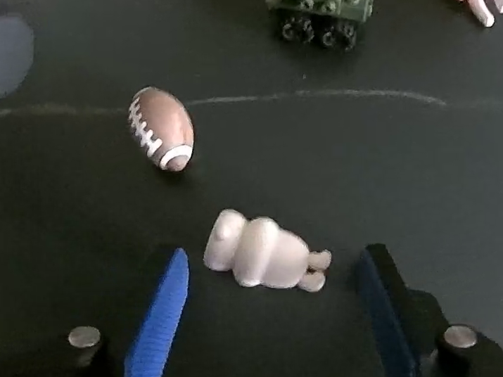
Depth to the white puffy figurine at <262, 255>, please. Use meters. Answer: roughly 0.113m
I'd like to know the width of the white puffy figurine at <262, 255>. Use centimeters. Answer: roughly 1.7cm
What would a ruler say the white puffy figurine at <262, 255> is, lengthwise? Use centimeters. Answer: roughly 3.5cm
